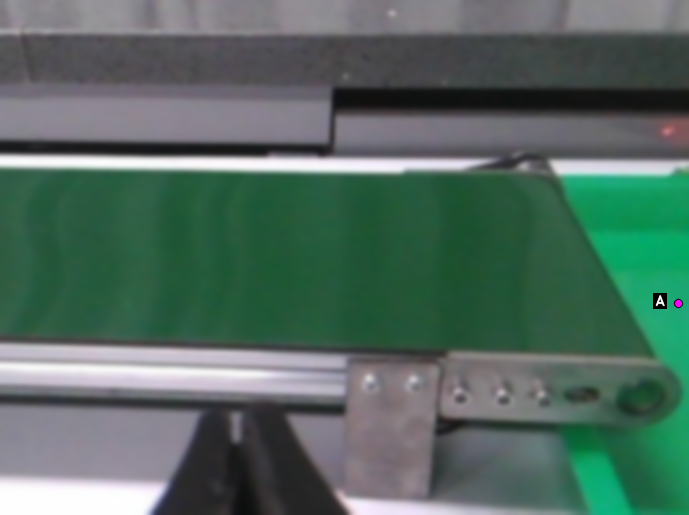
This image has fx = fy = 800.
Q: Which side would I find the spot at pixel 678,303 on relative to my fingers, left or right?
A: Right
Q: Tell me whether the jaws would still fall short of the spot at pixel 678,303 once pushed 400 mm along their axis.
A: Nope
